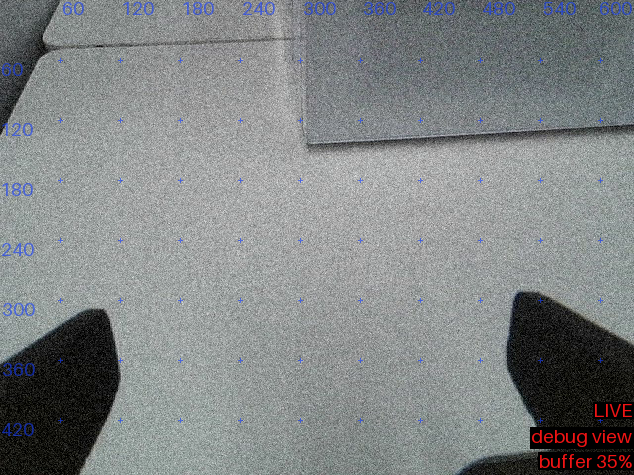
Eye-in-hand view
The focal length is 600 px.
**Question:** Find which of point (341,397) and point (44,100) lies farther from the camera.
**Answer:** Given point (341,397) and point (44,100), the farther one from the lens is point (44,100).

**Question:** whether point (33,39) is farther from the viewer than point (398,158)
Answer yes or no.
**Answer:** yes

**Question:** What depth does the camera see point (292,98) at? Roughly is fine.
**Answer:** Point (292,98) appears at a camera distance of 0.45 metres.

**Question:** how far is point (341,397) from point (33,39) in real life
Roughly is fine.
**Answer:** The direct distance between point (33,39) and point (341,397) works out to 0.44 metres.

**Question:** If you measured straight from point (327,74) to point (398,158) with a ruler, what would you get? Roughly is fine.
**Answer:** From point (327,74) to point (398,158) it is 0.08 metres.

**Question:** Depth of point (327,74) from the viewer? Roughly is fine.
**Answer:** The z-distance from the camera to point (327,74) is 0.36 metres.

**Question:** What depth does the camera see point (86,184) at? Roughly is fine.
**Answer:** Looking through the camera, point (86,184) is about 0.38 metres away.

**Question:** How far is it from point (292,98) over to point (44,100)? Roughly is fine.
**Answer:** In the real scene, point (292,98) and point (44,100) are separated by 0.18 metres, point to point.

